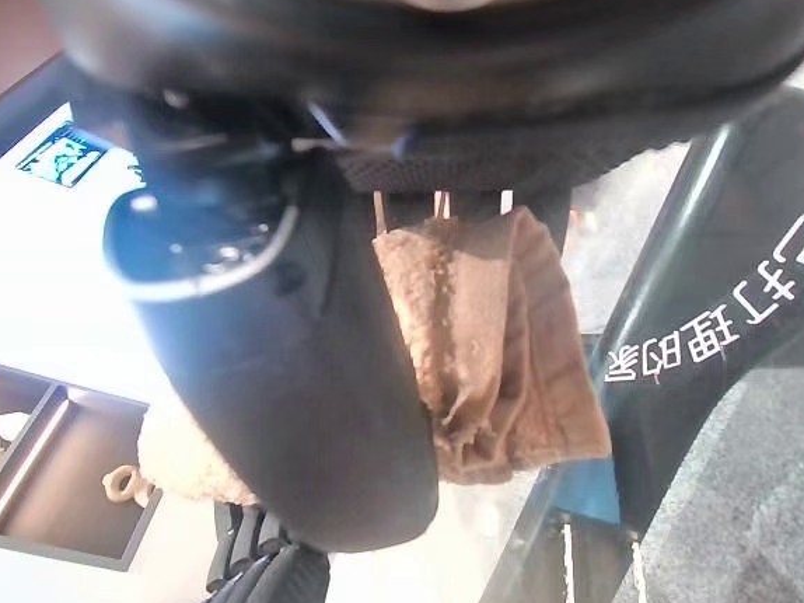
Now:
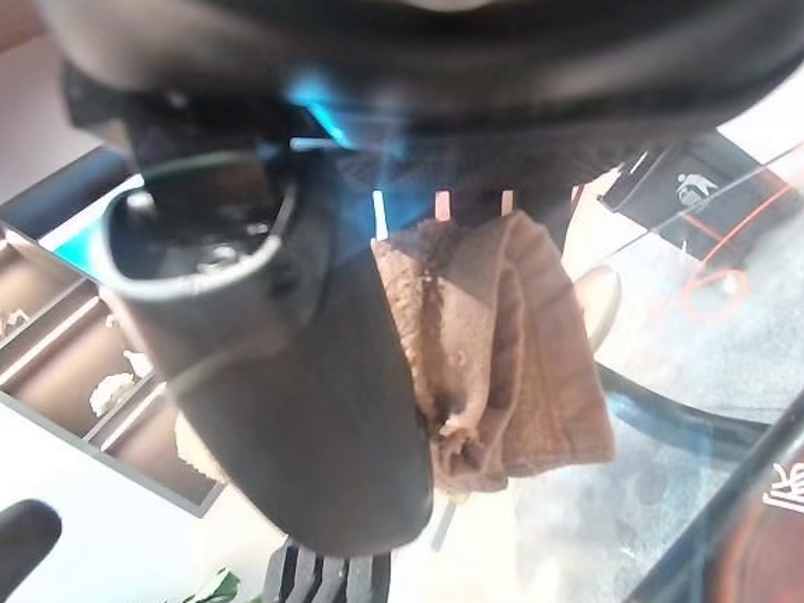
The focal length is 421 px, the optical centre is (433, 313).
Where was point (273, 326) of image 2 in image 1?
on the gripper
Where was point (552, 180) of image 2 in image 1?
on the gripper
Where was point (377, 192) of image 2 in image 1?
on the gripper
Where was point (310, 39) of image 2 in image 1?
on the gripper
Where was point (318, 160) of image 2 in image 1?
on the gripper
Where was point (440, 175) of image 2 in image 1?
on the gripper
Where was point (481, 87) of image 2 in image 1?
on the gripper
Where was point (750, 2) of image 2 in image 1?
on the gripper
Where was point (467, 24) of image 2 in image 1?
on the gripper
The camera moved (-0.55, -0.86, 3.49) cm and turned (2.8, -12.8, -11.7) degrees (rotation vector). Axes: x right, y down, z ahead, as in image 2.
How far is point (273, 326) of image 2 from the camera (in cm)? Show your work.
In image 1: it moves with the camera, so can't triangulate
Depth: about 5.2 cm
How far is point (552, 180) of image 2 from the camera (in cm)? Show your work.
In image 1: it moves with the camera, so can't triangulate
Depth: about 7.0 cm
